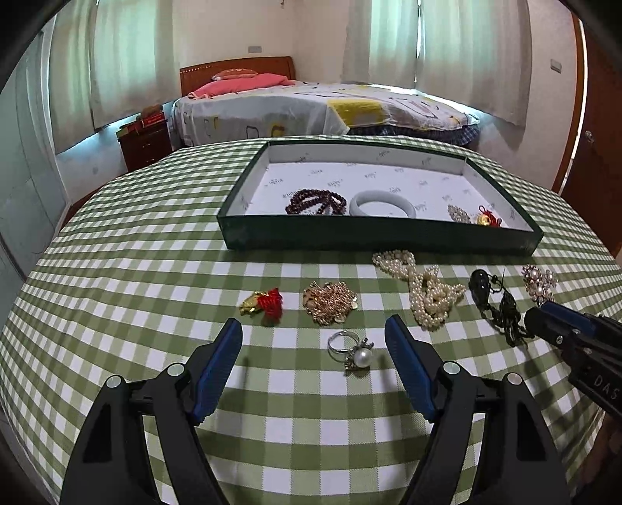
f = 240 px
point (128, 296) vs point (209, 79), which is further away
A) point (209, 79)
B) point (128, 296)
A

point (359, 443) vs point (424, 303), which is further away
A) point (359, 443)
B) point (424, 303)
B

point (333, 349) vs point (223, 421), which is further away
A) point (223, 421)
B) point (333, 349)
B

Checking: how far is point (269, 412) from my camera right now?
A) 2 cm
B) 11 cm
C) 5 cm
B

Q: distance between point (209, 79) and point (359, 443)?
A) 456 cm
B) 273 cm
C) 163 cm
B

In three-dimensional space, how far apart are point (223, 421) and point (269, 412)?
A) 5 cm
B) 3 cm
B

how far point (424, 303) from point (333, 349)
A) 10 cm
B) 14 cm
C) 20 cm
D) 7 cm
D

